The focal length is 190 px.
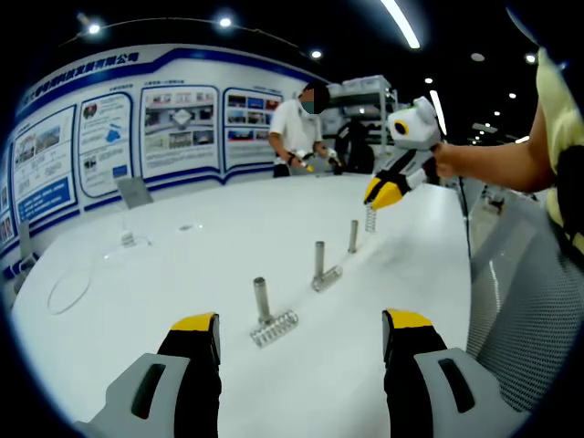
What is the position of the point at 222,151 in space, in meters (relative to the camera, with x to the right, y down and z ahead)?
(-0.894, -0.865, 2.080)

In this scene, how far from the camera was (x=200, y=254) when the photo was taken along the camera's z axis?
0.332 metres

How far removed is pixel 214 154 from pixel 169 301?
7.181 ft

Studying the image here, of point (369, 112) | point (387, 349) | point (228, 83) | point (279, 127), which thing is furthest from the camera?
point (369, 112)

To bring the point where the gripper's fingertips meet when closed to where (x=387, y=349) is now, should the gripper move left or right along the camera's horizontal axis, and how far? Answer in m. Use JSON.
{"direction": "right", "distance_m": 0.044}

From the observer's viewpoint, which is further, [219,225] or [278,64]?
[278,64]

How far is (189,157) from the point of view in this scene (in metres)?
1.815

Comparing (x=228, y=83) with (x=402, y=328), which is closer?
(x=402, y=328)

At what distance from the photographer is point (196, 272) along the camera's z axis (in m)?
0.276

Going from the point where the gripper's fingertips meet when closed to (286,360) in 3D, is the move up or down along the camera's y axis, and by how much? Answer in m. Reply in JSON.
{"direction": "down", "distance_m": 0.067}

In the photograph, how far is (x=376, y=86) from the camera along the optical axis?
1654mm

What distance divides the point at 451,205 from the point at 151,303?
103.5 centimetres

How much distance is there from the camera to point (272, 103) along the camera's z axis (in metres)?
2.323

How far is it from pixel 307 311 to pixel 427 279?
0.193 m

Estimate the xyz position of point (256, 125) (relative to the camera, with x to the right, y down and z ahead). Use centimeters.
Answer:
(-52.8, -130.2, 227.9)

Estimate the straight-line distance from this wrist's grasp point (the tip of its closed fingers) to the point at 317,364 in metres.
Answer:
0.074

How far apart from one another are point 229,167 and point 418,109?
7.536 ft

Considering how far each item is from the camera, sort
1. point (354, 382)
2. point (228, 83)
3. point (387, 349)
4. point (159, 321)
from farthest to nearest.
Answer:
1. point (228, 83)
2. point (159, 321)
3. point (354, 382)
4. point (387, 349)

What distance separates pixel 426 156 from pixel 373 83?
7.243ft

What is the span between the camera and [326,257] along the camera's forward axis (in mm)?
322

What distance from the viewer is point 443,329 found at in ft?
0.490

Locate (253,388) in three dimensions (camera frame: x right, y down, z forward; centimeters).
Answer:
(-3.7, 13.7, 11.5)

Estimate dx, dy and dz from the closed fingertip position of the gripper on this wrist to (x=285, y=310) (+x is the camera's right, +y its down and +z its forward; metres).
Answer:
(-0.017, 0.042, 0.094)

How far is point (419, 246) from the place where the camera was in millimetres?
340

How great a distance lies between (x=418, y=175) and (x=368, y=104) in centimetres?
262.5

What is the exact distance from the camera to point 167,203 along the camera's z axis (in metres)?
0.747
